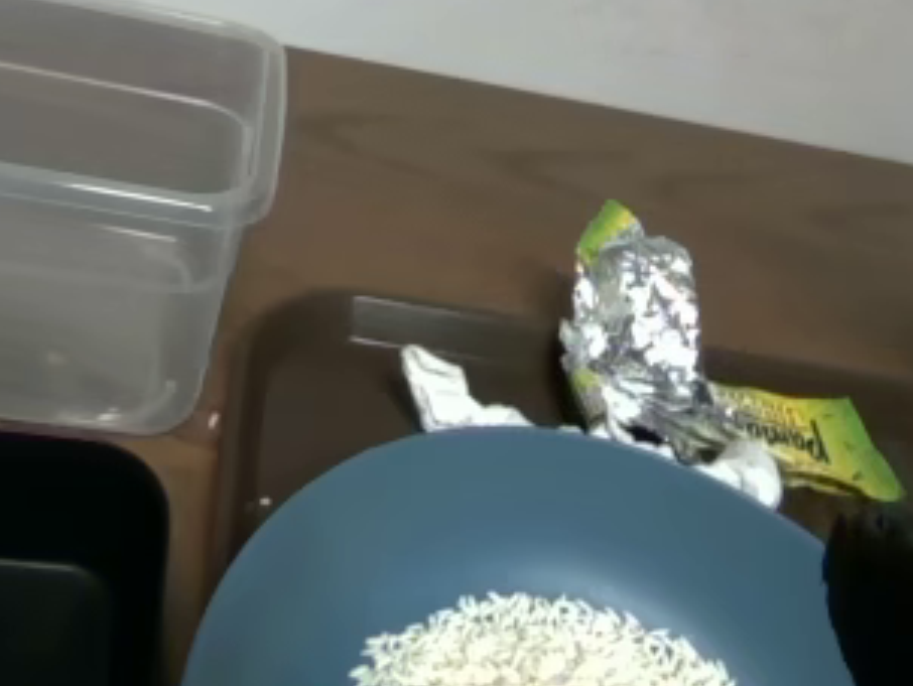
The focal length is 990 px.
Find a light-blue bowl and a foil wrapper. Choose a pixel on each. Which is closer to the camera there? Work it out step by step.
Light-blue bowl: at (454, 515), depth: about 28.4 cm
Foil wrapper: at (636, 367), depth: about 36.0 cm
Compare the depths: 28.4 < 36.0
Closer: light-blue bowl
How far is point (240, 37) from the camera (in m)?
0.364
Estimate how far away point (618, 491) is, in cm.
29.0
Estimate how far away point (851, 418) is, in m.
0.400
